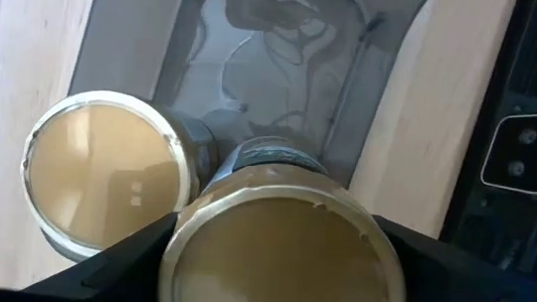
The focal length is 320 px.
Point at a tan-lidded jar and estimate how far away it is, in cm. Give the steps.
Location: (281, 278)
Endpoints: (164, 256), (396, 256)
Apparent span = 396 − 164 = 232 px
Physical span ≈ 5.5 cm
Depth = focal length × physical span ÷ apparent span = 320 × 5.5 ÷ 232 = 7.6 cm
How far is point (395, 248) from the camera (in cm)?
8.3
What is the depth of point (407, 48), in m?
0.20
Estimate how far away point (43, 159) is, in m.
0.10
